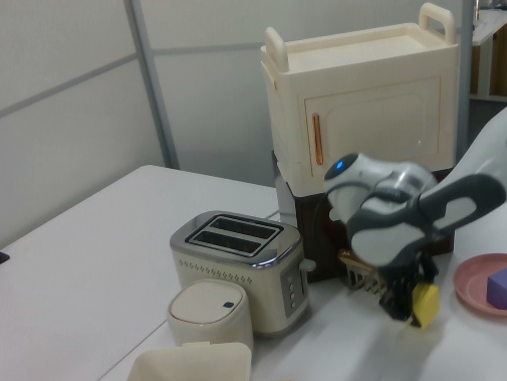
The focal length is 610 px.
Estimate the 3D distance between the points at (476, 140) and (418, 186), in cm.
15.2
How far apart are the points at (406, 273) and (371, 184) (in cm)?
19.1
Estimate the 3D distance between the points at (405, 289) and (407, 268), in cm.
5.2
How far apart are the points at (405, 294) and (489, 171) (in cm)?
39.1
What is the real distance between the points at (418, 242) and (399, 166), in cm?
15.0
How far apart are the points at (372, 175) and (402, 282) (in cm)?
23.4
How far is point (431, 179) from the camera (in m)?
0.922
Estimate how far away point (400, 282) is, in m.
1.071
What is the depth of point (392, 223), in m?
0.833
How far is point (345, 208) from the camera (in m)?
0.969
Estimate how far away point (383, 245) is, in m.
0.856
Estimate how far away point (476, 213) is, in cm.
76.7
